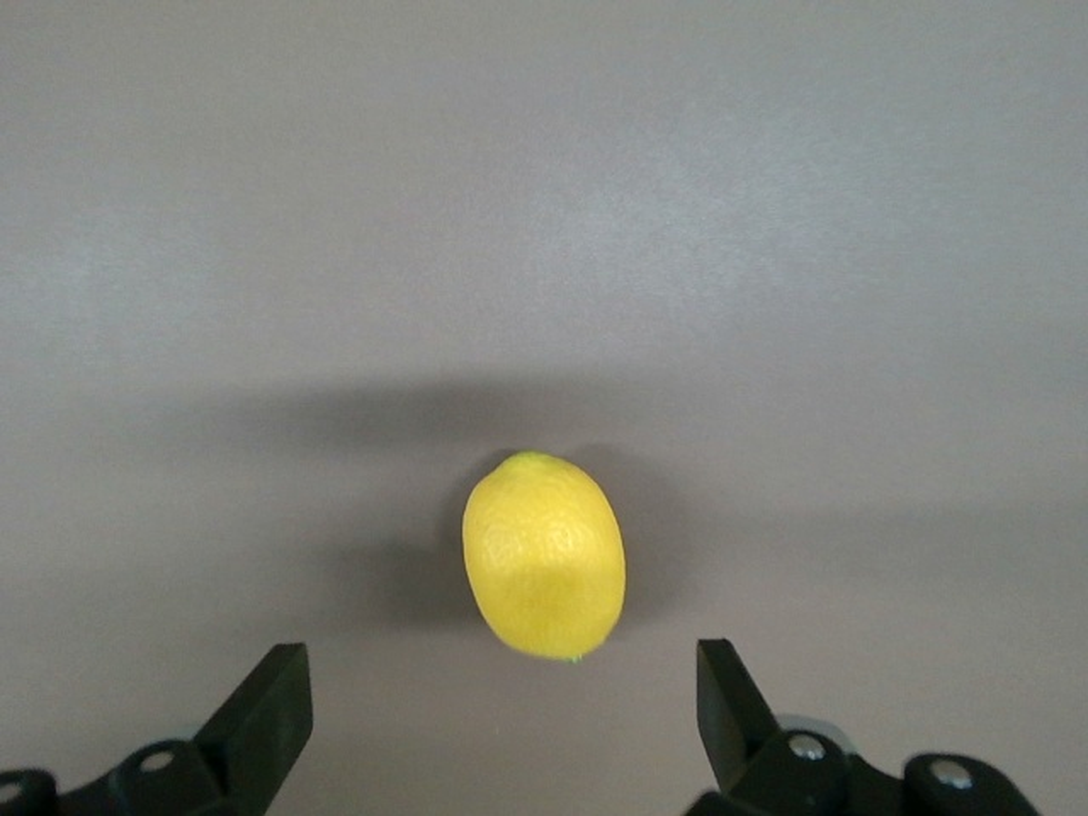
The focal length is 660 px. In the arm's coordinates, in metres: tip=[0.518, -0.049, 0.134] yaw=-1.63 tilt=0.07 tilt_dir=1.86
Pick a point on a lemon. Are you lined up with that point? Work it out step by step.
Lemon: pixel (541, 531)
Where the gripper would land: (531, 539)
Offset right in the picture: about 0.003 m
Offset up in the picture: about 0.003 m
Picture right, in the arm's axes = (cos(yaw), sin(yaw)) = (cos(-1.63), sin(-1.63)) = (-0.059, -0.998)
Picture up, in the arm's axes = (-sin(yaw), cos(yaw)) = (0.998, -0.059)
Move = offset right * picture right + offset up * picture up = 0.003 * (-0.059, -0.998) + 0.003 * (0.998, -0.059) = (0.003, -0.003) m
New position = tip + move = (0.518, -0.049) + (0.003, -0.003) = (0.521, -0.052) m
Distance to move = sqrt(0.003^2 + (-0.003)^2) = 0.004 m
Lined up (within 0.02 m)? 0.004 < 0.02, so yes
